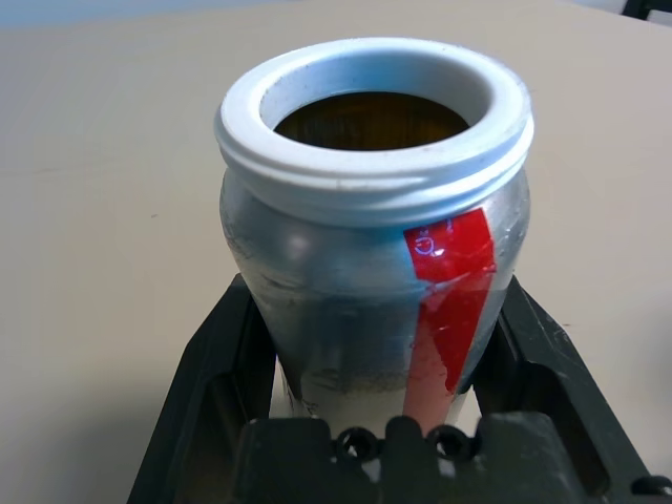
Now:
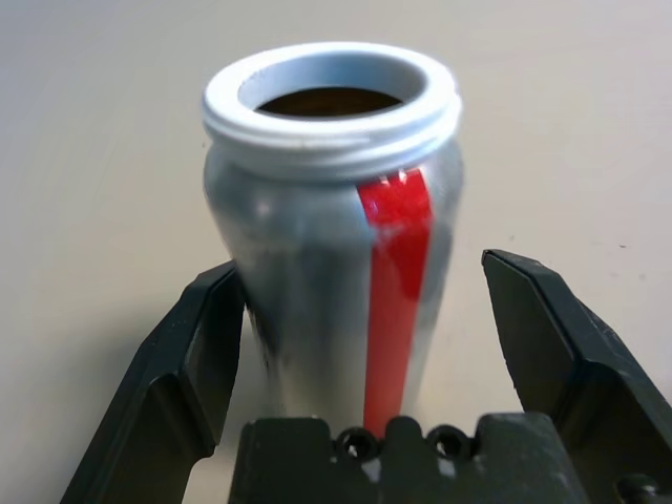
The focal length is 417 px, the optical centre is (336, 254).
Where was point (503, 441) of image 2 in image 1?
on the gripper
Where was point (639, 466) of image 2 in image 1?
on the gripper
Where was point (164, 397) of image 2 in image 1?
on the gripper
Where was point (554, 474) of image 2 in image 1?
on the gripper
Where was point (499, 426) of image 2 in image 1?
on the gripper
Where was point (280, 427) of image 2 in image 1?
on the gripper
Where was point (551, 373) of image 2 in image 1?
on the gripper
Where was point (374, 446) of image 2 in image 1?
on the gripper
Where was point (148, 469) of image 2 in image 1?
on the gripper
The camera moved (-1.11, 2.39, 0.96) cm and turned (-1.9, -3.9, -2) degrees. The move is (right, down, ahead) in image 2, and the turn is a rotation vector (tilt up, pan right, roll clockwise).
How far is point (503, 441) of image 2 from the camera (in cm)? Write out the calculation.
Match in image 1: it moves with the camera, so can't triangulate
Estimated depth ~ 6.0 cm
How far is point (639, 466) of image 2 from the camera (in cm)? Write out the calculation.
Match in image 1: it moves with the camera, so can't triangulate
Estimated depth ~ 6.6 cm
